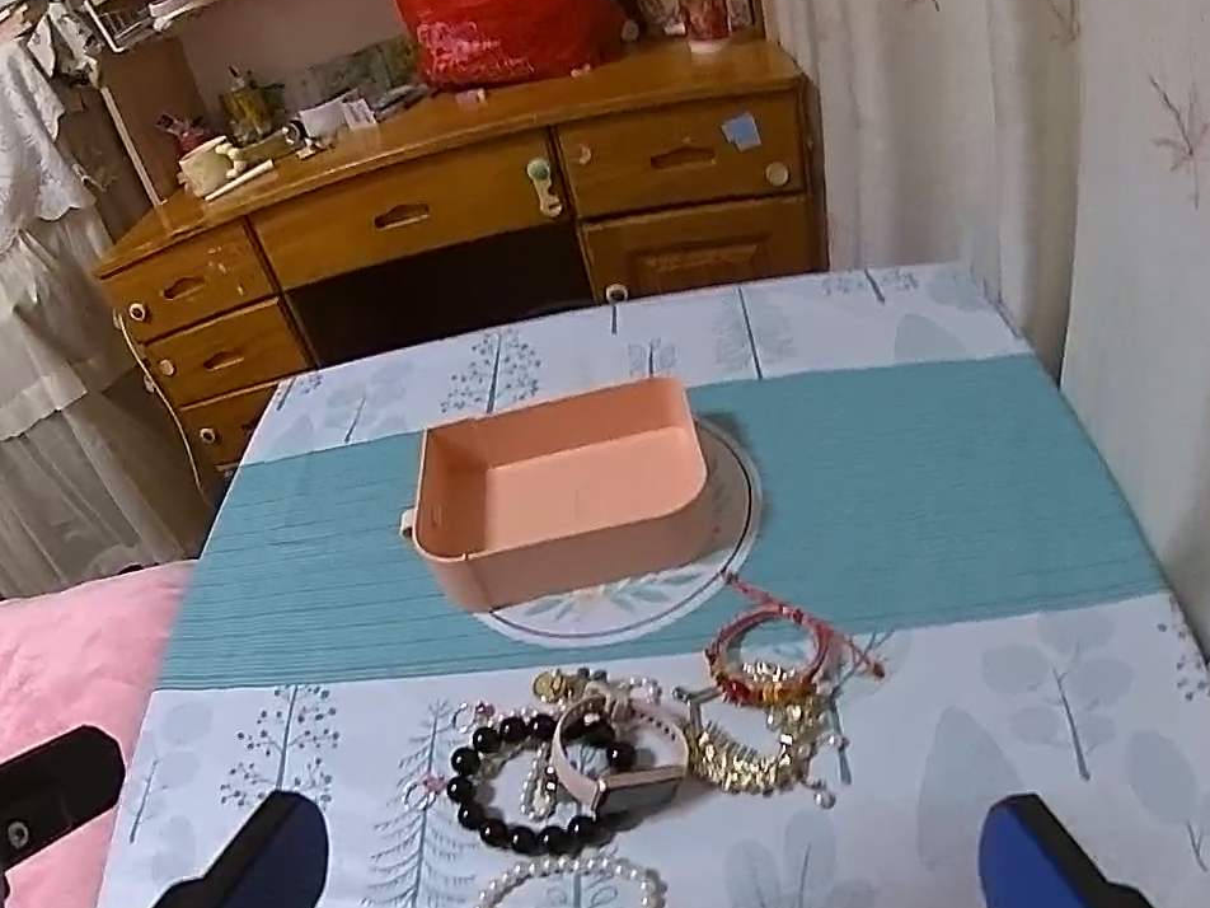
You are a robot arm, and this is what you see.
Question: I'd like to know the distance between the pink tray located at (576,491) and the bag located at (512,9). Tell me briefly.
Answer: Somewhere around 87.5 centimetres.

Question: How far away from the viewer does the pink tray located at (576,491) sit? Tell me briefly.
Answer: Approximately 51.8 centimetres.

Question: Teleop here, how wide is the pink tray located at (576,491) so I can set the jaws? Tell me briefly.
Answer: Close to 20.0 centimetres.

